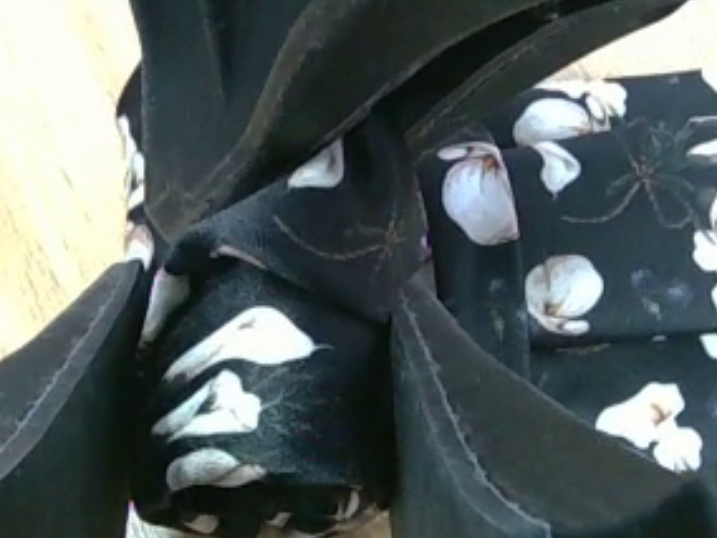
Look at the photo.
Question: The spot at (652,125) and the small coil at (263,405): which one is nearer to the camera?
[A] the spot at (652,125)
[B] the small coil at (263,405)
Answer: B

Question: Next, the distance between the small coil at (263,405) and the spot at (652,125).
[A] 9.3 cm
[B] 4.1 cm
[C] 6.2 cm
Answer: A

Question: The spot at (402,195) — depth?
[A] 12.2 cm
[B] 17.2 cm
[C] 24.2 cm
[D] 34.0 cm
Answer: A

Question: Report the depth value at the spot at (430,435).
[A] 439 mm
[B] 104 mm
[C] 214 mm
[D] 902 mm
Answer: B

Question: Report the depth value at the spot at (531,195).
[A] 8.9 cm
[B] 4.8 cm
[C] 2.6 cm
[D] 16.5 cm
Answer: D

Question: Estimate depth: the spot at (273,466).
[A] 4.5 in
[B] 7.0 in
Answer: A

